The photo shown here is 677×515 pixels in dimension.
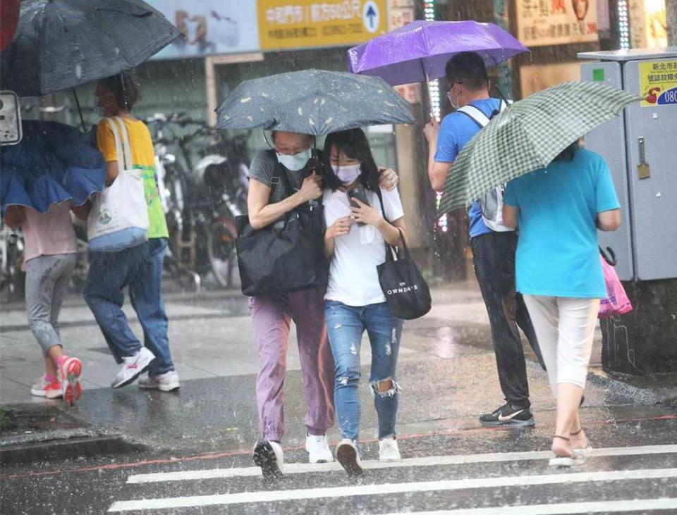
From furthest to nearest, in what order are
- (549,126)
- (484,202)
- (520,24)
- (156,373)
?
(520,24) → (156,373) → (484,202) → (549,126)

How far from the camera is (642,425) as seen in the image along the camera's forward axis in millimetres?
14414

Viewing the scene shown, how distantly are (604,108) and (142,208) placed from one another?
5.75 m

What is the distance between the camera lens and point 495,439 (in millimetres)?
14195

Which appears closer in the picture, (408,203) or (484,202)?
(484,202)

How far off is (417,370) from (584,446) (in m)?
5.96

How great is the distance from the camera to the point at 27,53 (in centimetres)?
1550

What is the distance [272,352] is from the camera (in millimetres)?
12953

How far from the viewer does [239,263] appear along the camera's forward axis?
12719mm

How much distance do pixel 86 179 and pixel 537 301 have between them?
14.9ft

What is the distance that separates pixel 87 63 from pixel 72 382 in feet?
7.31

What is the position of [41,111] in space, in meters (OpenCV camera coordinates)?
(-3.86, -1.90, 33.25)

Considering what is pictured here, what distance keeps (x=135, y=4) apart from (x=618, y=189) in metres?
3.31

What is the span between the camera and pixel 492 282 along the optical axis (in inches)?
575

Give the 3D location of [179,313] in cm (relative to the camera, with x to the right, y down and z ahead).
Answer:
(-171, 61, 2741)

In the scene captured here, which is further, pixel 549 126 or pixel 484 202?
pixel 484 202

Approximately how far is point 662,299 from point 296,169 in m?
4.37

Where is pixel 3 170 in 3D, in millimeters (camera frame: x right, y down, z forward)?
(-2098, -544, 16016)

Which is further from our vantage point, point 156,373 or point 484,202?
point 156,373

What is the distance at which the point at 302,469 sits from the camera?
13234mm

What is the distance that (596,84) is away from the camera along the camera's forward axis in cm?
1227

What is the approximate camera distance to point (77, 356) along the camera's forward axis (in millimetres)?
21469

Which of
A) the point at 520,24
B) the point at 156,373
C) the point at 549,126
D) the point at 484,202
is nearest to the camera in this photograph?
the point at 549,126
